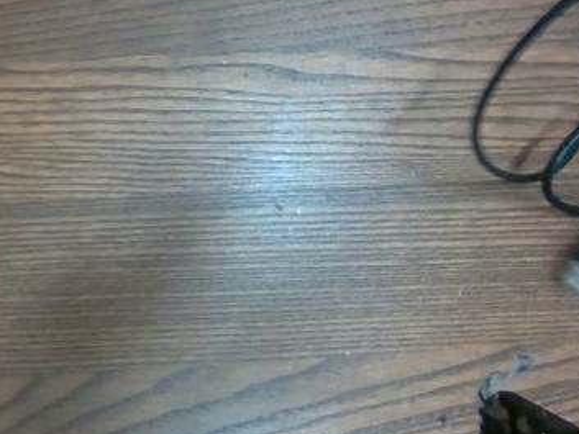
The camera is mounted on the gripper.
the surface at <492, 300> camera distance: 30.3 centimeters.
the surface at <64, 97> observed depth: 26.8 centimeters.
distance camera to the surface at <402, 23>: 29.8 centimeters.
the surface at <525, 4> z distance from camera: 30.9 centimeters.
the surface at <284, 416> depth: 28.3 centimeters.
the surface at <135, 290> camera depth: 27.2 centimeters.
